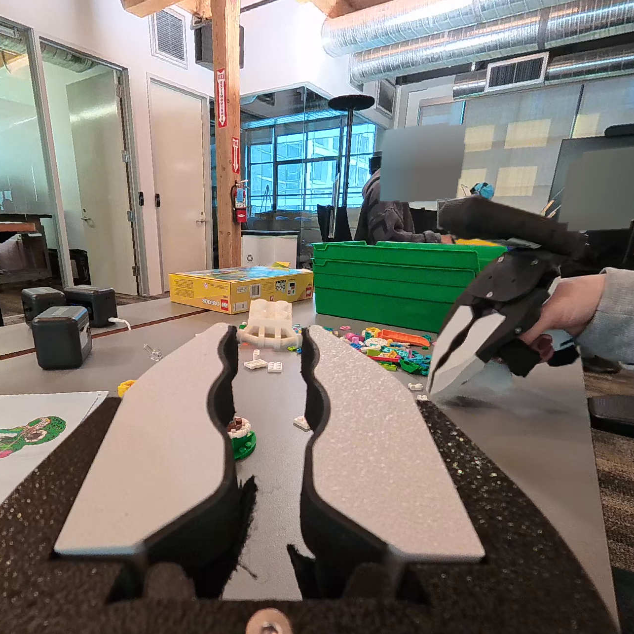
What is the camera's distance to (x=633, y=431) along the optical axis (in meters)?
0.43

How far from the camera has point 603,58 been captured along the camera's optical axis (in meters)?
5.42

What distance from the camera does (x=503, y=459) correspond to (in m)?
0.30

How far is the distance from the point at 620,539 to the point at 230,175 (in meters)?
3.75

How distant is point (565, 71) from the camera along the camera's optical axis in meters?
5.74

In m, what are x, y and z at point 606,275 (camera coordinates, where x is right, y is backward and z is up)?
(0.241, -0.383, 0.030)

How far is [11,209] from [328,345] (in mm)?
4402

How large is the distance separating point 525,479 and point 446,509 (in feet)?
0.82

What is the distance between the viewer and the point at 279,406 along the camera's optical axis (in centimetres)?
36.4

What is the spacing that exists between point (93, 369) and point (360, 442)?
43.7 centimetres

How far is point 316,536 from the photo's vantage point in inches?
2.75

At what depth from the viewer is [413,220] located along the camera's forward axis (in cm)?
263.0

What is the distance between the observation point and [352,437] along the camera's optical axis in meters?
0.08

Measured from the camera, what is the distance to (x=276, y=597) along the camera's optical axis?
0.545 ft

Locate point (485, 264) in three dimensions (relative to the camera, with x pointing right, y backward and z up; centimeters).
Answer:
(29.1, -78.0, 8.5)

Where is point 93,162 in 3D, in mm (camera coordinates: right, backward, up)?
(-2622, -4492, 1747)
